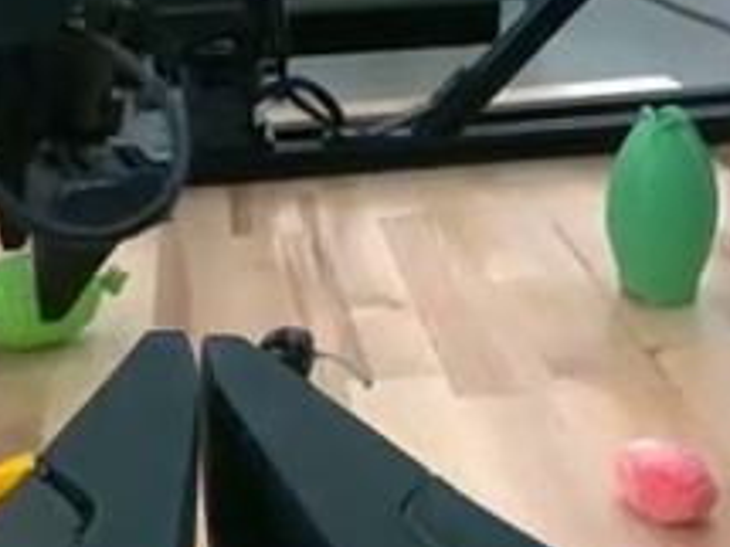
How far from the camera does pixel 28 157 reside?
1.324ft

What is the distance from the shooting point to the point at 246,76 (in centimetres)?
73.8

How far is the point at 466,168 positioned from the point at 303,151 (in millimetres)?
107

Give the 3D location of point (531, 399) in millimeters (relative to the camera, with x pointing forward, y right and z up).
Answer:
(497, 65, -52)

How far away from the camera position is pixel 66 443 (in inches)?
3.10

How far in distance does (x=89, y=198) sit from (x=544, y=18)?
43.3 cm

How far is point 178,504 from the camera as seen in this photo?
7.0 cm

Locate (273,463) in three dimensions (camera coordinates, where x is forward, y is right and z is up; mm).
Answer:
(79, -7, -13)

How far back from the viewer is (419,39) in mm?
1035

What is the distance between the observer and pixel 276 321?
56.7cm

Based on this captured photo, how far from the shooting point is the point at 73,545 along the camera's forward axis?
64 mm

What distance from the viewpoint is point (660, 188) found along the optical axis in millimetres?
554

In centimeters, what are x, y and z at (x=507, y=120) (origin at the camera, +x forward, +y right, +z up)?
(79.2, 9.2, 10.6)

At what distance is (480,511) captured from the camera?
0.243 feet

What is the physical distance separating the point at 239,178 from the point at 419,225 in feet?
0.478

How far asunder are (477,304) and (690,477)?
181 mm

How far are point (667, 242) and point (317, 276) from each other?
0.566 ft

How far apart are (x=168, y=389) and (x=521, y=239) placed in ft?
1.873
